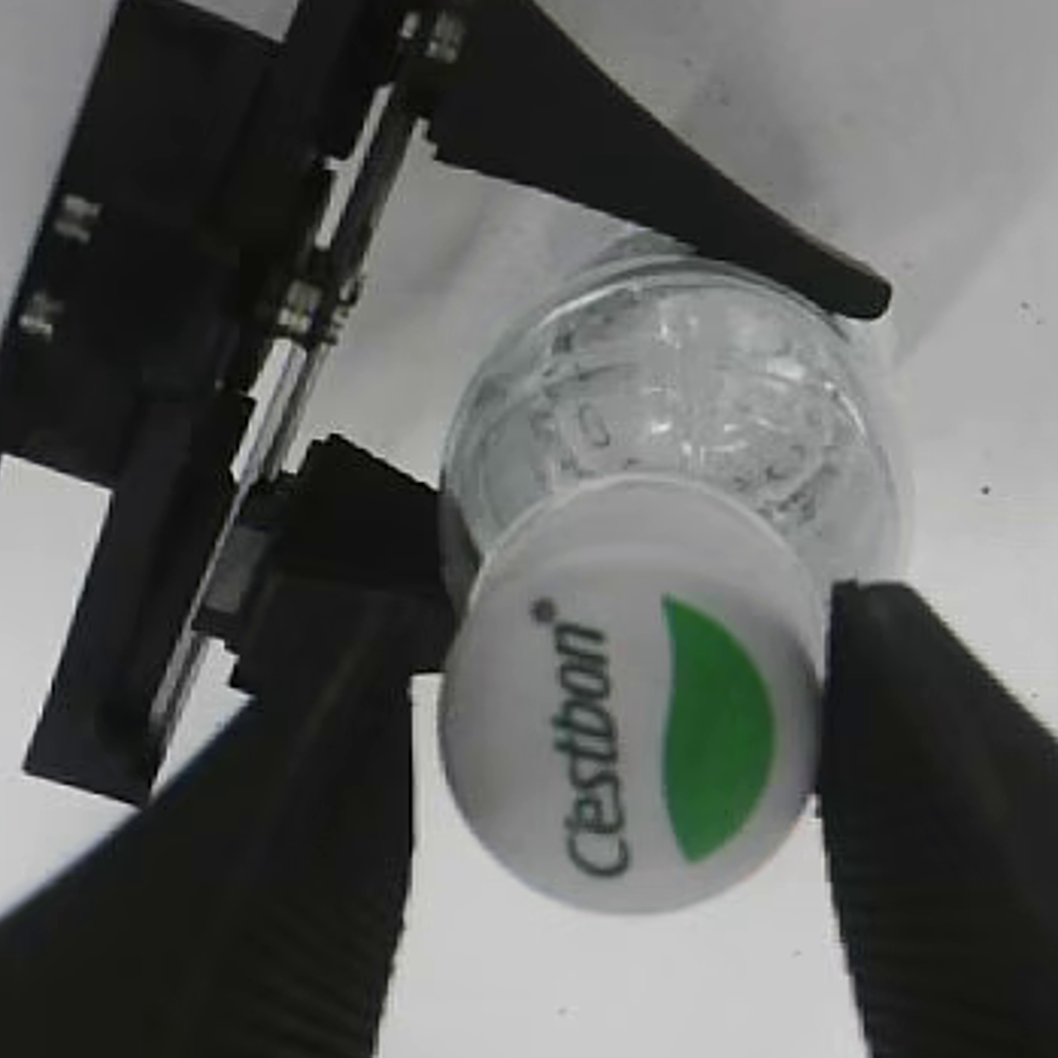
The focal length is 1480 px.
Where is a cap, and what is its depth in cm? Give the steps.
Position in the image: (635, 738)
Edges: (624, 911), (637, 481)
Size in pixels = sqrt((637 - 624)^2 + (911 - 481)^2) = 430 px
Actual size ≈ 3.4 cm
Distance = focal length * actual size / size in pixels = 1480 * 3.4 / 430 = 11.7 cm
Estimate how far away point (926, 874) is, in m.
0.089
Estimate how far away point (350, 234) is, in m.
0.190
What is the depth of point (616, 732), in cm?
11.3
